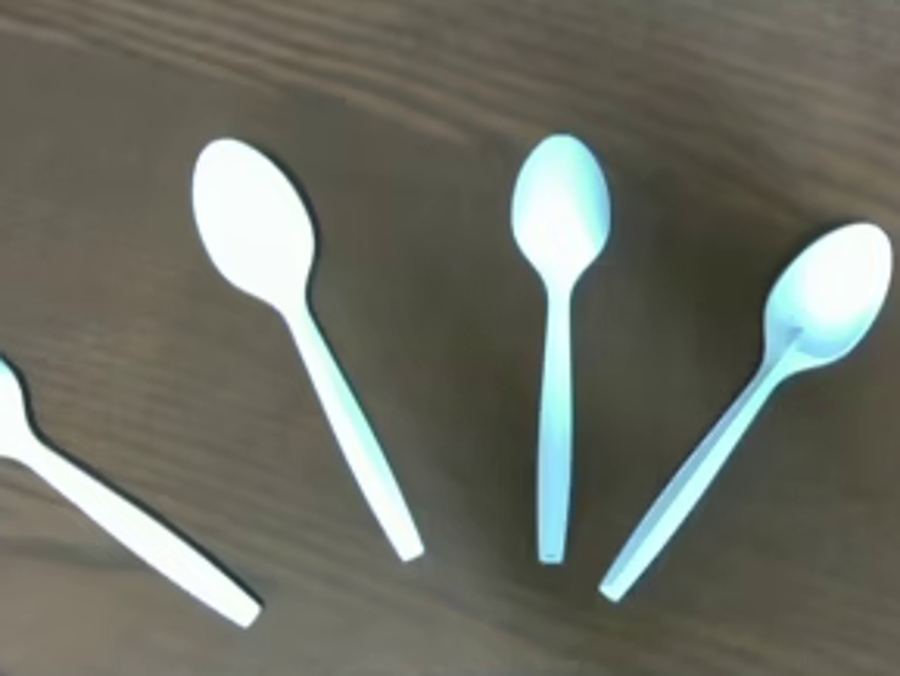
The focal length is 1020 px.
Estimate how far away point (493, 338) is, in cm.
37.1
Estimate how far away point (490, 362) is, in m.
0.369
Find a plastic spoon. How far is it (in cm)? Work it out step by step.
Location: (253, 216)
Opposite edges: (212, 142), (420, 557)
Size in the image = √((420 − 212)² + (557 − 142)²) = 464 px
Actual size ≈ 17.0 cm
Distance = focal length × actual size / size in the image = 1020 × 17.0 / 464 = 37.4 cm
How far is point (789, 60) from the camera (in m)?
0.416
